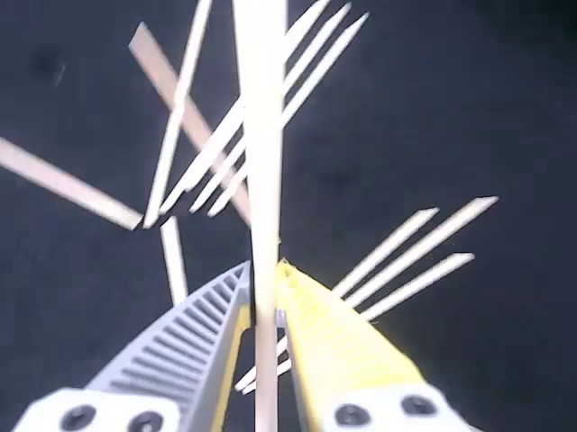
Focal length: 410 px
the point at (177, 401) z distance from camera (millimetres):
77
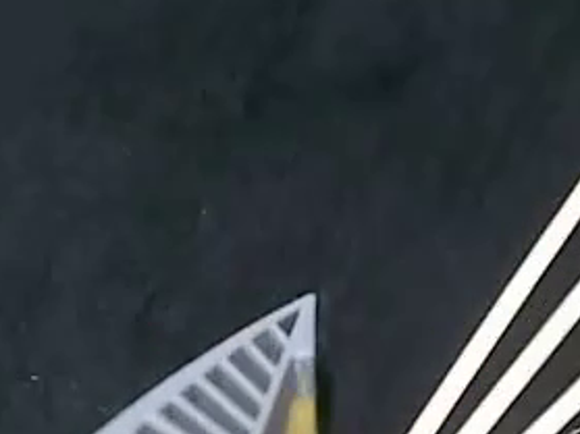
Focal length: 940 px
the point at (109, 34) z distance from camera (millimetres):
277
